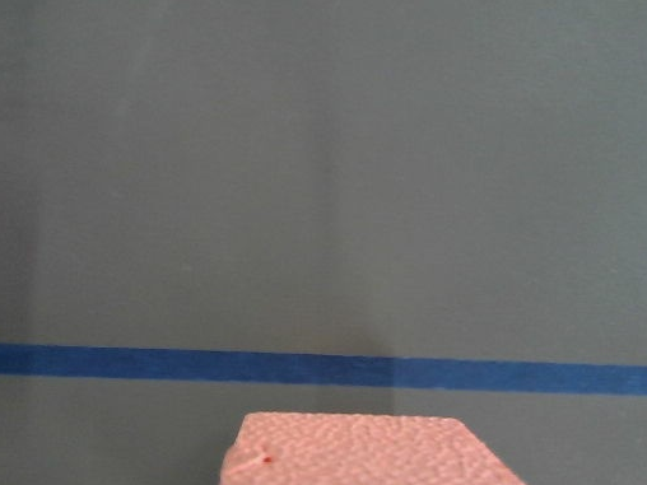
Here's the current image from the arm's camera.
- farther one between pixel (x=181, y=340) and pixel (x=426, y=472): Pixel (x=181, y=340).
- pixel (x=609, y=238) ↔ pixel (x=227, y=392) distance: 13.3 cm.
- range to pixel (x=82, y=227): 18.2 cm.
- pixel (x=191, y=434) camera range: 18.8 cm.
- distance camera to pixel (x=233, y=271): 18.5 cm.
